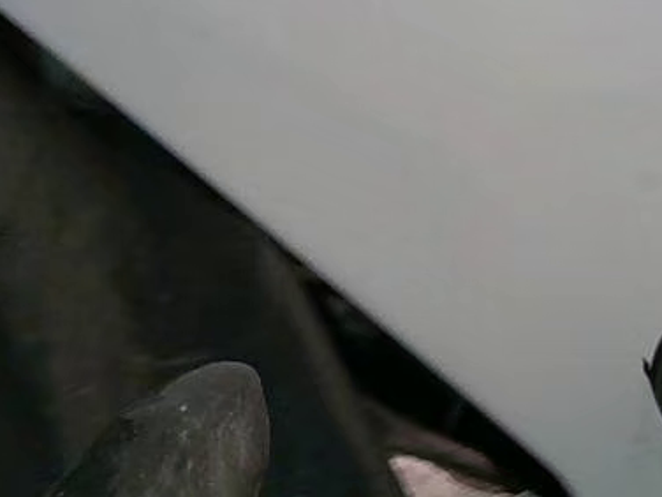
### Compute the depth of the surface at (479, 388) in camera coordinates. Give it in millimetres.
188

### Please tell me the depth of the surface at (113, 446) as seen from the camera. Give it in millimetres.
75

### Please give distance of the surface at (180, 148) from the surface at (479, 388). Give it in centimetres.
16.6

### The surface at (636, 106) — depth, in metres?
0.147

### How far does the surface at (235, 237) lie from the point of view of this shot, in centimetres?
28.0

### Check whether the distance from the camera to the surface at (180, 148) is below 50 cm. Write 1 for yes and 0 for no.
1

